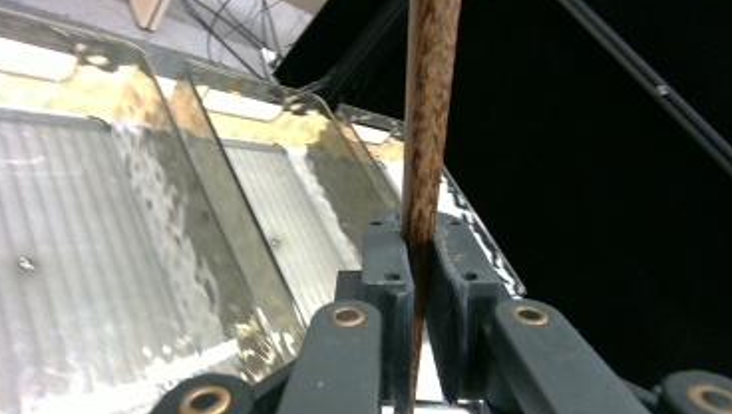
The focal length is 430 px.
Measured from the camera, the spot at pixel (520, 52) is 1265 millimetres away.
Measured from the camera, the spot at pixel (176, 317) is 281 millimetres away.
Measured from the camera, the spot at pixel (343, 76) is 1534 millimetres away.
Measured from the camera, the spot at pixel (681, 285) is 1037 millimetres away.
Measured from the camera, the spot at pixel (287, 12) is 1975 millimetres away.
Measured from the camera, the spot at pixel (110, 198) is 307 millimetres away.
